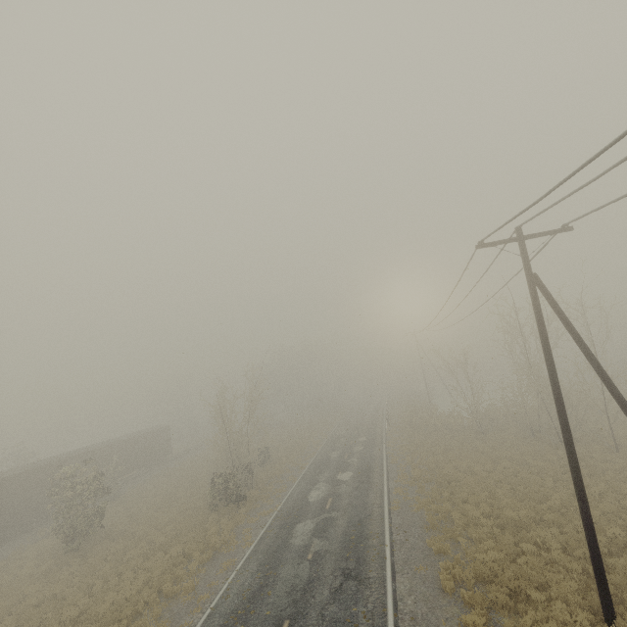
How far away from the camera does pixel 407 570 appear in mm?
13000

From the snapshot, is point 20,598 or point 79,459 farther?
point 79,459

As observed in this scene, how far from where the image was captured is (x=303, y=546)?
51.9 feet

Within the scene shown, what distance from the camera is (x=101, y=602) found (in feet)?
47.6

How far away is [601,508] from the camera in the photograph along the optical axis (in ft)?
47.5

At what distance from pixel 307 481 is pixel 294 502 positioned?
12.4ft

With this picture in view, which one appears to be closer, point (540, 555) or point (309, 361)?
point (540, 555)

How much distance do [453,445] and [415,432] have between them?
21.1 feet

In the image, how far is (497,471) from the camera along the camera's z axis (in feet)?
66.7

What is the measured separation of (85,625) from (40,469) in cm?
1800

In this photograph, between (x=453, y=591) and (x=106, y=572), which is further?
(x=106, y=572)

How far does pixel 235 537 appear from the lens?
61.3ft

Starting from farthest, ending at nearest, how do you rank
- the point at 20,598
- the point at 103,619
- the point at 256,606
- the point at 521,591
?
the point at 20,598 → the point at 103,619 → the point at 256,606 → the point at 521,591

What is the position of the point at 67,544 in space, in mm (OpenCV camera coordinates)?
(-15498, 14512, 19719)

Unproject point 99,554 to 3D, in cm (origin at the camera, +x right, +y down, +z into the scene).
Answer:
(-1312, 1480, 1922)

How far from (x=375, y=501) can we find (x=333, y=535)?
4300 mm

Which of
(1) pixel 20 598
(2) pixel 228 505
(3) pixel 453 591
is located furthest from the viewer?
(2) pixel 228 505

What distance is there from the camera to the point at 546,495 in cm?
1656

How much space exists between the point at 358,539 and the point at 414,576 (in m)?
3.58

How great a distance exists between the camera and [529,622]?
31.2 ft
